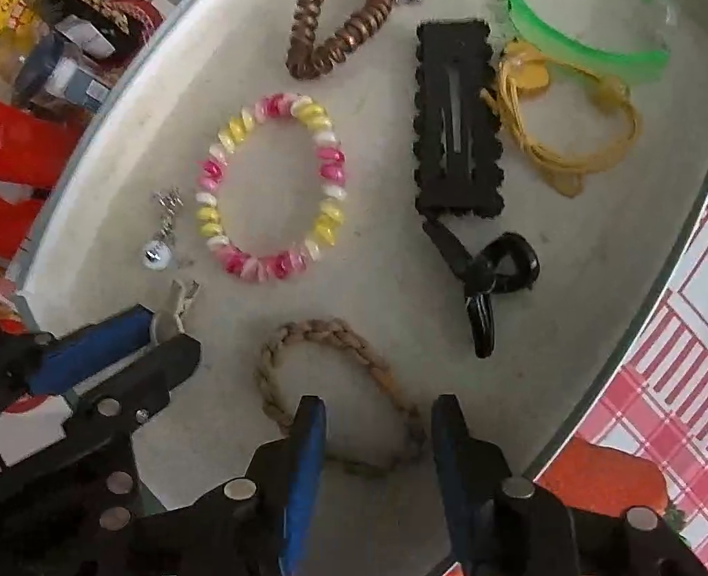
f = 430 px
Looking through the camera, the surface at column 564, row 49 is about 11.7 centimeters away.
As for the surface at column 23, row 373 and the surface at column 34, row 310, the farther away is the surface at column 34, row 310.
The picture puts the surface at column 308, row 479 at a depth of 9.2 centimeters.
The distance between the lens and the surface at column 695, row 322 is 10.8 centimeters.
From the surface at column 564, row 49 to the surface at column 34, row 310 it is 24.8 centimeters.
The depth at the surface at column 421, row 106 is 13.4 centimeters.
